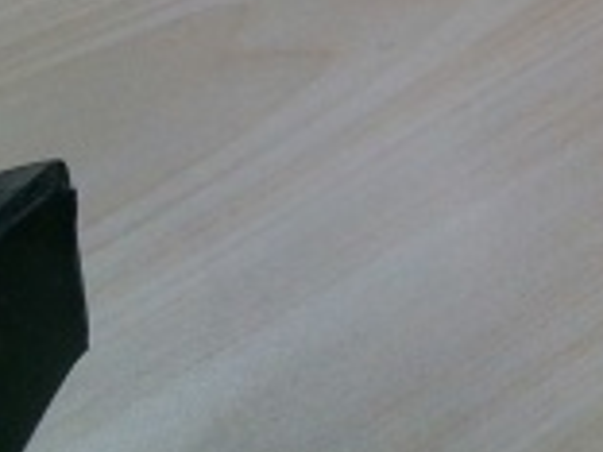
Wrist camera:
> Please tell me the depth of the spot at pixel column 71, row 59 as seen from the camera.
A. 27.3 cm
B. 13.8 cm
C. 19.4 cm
C. 19.4 cm
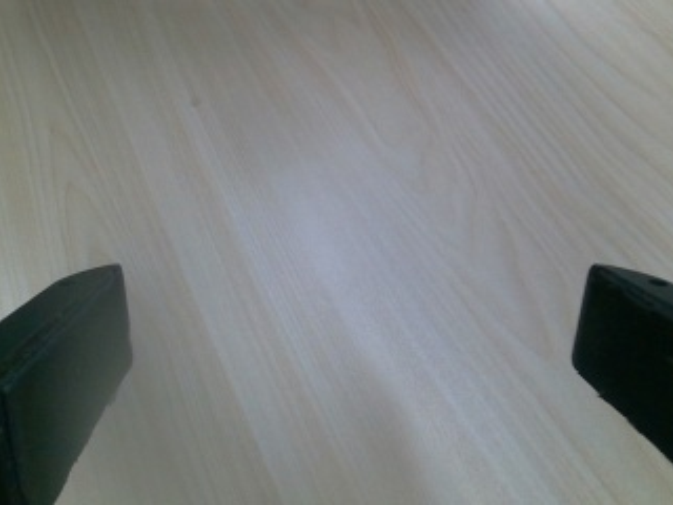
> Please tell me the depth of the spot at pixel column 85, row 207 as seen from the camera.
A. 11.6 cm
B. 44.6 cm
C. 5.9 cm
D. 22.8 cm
D. 22.8 cm
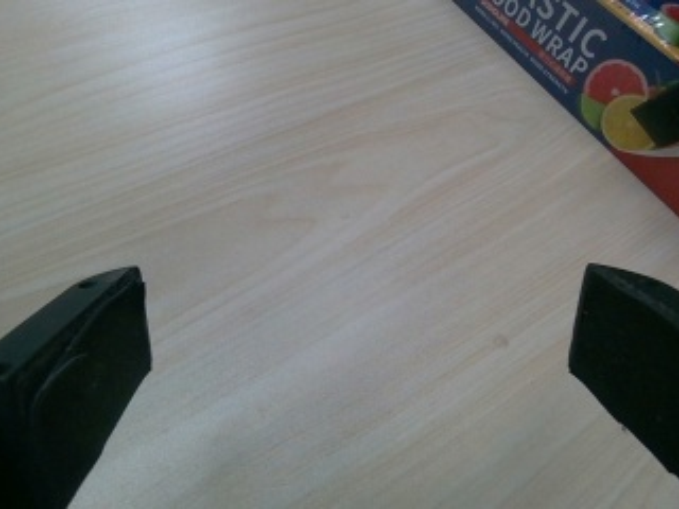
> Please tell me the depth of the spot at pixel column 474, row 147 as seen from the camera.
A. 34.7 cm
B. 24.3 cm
B. 24.3 cm
